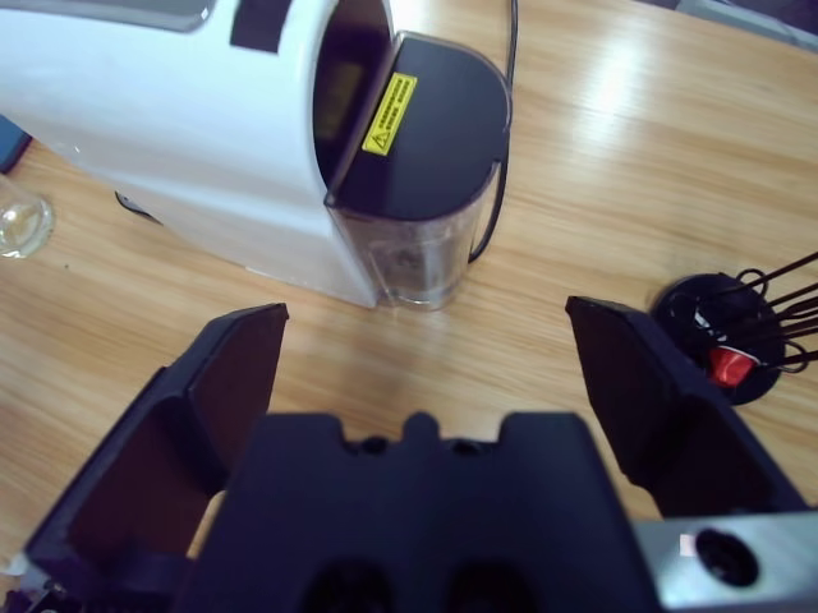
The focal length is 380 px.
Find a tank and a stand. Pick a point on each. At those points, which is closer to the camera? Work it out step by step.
Tank: at (422, 190), depth ≈ 17.2 cm
Stand: at (727, 339), depth ≈ 29.4 cm
Depths: 17.2 < 29.4
Closer to the camera: tank
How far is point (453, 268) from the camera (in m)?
0.26
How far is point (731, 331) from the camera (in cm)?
30.1
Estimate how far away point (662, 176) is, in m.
0.36
